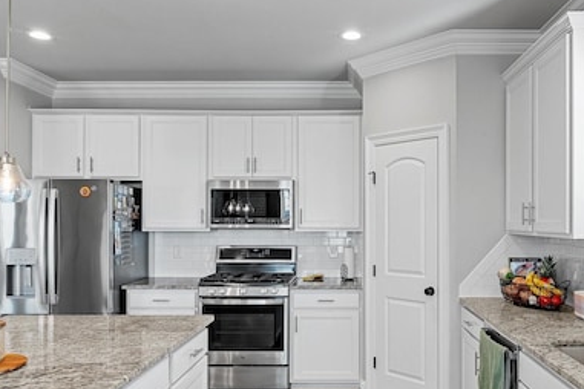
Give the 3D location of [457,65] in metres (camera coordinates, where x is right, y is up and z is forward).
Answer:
(1.14, 0.88, 3.60)

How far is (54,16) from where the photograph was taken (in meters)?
3.60

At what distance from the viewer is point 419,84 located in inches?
151

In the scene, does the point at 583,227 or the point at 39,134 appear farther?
the point at 39,134

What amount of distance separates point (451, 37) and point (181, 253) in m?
3.06

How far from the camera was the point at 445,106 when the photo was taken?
144 inches

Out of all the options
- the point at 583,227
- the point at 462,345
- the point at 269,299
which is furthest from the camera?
the point at 269,299

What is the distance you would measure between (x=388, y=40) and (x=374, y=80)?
0.47m

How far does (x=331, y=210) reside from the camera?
4.62 m

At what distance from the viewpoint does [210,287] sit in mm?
4403

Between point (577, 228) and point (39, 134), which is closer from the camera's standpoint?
point (577, 228)

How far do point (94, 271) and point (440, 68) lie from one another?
3.05m

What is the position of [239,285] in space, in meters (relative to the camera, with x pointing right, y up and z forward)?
(-0.42, -0.75, 4.40)

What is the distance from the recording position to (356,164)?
4607mm

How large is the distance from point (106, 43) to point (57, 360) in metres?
2.72

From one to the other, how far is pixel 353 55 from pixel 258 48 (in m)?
0.72

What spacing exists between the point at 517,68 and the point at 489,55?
0.38 m

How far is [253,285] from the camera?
4400 millimetres

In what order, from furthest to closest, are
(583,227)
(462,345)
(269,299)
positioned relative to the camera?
(269,299)
(462,345)
(583,227)

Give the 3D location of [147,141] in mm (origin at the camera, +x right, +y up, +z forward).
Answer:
(-1232, 448, 4837)

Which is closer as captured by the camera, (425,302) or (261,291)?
(425,302)

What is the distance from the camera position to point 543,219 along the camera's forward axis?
9.17 feet

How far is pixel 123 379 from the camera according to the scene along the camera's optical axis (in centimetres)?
179
